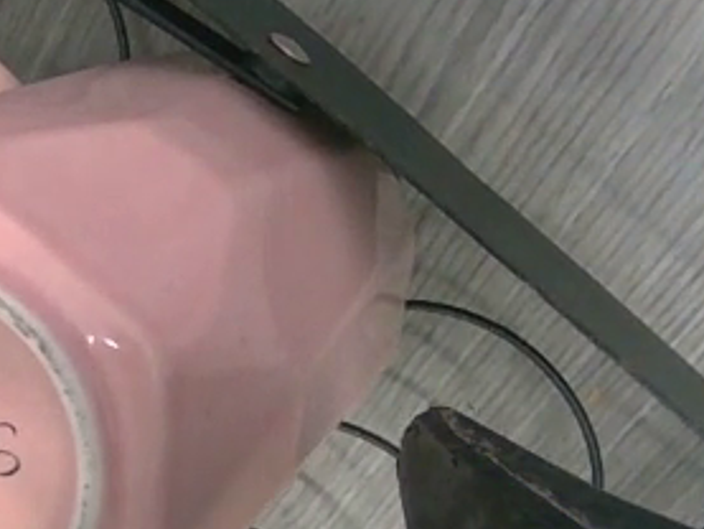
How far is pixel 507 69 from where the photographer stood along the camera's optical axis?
238mm

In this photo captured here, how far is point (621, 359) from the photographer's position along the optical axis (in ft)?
0.662

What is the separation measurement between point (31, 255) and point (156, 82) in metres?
0.049

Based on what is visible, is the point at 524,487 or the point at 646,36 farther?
the point at 646,36

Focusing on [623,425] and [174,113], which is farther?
[623,425]

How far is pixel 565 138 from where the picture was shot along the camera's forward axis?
0.239 meters

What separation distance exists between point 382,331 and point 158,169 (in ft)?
0.204

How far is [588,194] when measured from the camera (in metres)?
0.240

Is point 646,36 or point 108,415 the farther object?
point 646,36

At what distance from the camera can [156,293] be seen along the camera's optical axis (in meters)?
0.125

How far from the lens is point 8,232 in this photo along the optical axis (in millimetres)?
120

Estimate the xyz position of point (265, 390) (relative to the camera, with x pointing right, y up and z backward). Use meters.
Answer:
(-0.011, -0.016, -0.141)

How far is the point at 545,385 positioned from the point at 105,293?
0.474 ft

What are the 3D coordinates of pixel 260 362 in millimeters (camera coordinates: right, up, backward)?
(-12, -12, -140)

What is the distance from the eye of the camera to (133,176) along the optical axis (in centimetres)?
13.5

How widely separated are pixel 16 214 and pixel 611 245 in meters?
0.150

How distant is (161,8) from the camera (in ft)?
0.610

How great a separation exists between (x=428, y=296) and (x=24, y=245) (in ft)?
0.461

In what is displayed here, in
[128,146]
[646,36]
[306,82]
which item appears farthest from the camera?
[646,36]

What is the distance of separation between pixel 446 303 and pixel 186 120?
109 millimetres

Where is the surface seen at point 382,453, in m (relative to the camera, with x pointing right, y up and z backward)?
(0.006, -0.042, -0.253)

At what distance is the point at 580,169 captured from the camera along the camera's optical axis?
0.786 ft

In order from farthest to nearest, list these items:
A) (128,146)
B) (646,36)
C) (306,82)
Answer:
(646,36) → (306,82) → (128,146)
